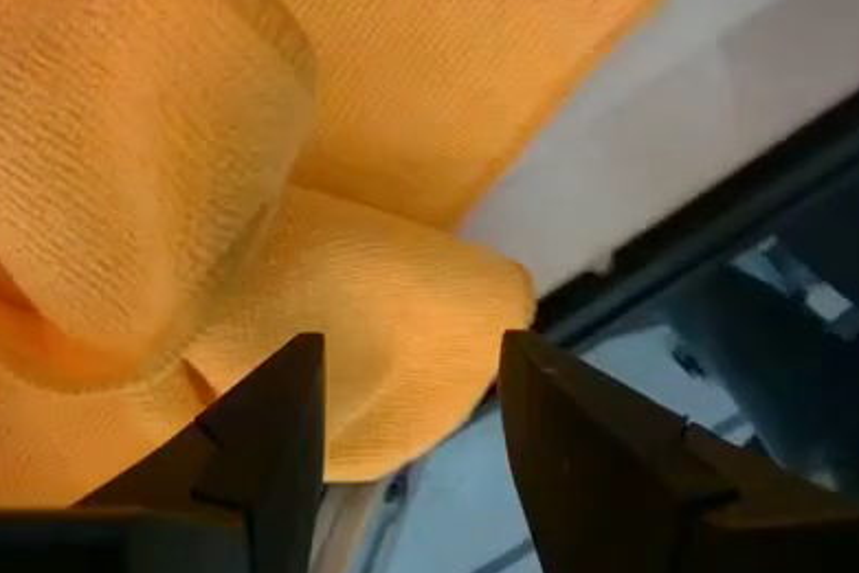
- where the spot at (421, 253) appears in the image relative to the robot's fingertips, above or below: above
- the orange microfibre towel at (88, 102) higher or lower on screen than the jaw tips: higher
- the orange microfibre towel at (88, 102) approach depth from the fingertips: 1.5 cm
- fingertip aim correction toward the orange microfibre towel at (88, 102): 4.9 cm left, then 3.8 cm up
